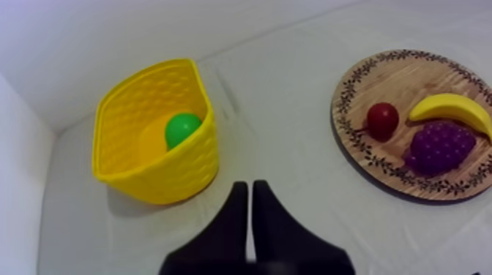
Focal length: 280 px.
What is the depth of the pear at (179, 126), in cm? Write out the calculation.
True size ~ 6.2 cm
Edge pixels: (165, 138), (195, 115)
Apparent size = sqrt((195 - 165)**2 + (138 - 115)**2) = 38 px
Distance from the camera = focal length * true size / apparent size = 280 * 6.2 / 38 = 45.7 cm
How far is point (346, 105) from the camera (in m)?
0.441
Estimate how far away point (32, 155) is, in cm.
54.7
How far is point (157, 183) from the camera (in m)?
0.362
